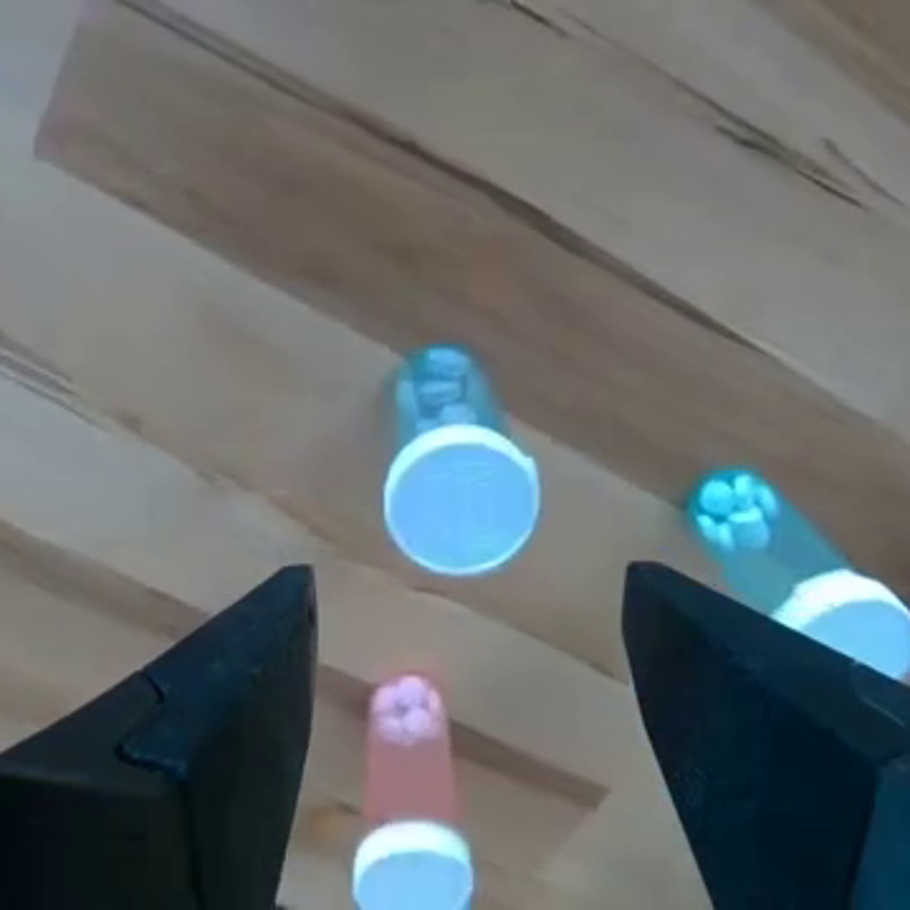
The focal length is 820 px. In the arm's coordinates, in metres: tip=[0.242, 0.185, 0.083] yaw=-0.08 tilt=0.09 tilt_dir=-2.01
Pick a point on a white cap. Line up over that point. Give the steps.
White cap: at (466, 481)
Where the gripper would land: (471, 482)
Gap right in the picture ≈ -0.001 m
Gap up in the picture ≈ 0.000 m
Picture right, in the arm's axes = (cos(yaw), sin(yaw)) = (cos(-0.08), sin(-0.08)) = (0.997, -0.080)
Picture up, in the arm's axes = (-sin(yaw), cos(yaw)) = (0.080, 0.997)
Move = gap right × picture right + gap up × picture up = -0.001 × (0.997, -0.080) + 0.000 × (0.080, 0.997) = (-0.001, 0.000) m
Goal = tip + move = (0.242, 0.185) + (-0.001, 0.000) = (0.241, 0.185) m
Length of the move = √((-0.001)² + 0.000²) = 0.001 m
Already lined up (within 0.02 m)? 0.001 < 0.02, so yes
